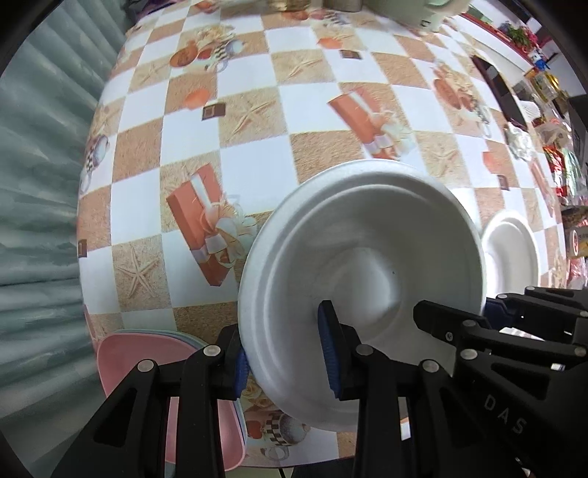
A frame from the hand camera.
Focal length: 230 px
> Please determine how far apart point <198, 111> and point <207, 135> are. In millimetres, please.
36mm.
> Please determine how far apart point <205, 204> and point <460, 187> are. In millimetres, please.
240mm.
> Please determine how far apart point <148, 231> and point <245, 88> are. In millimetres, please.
166mm.
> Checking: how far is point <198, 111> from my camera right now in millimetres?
179mm.
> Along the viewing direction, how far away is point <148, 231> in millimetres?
170mm.
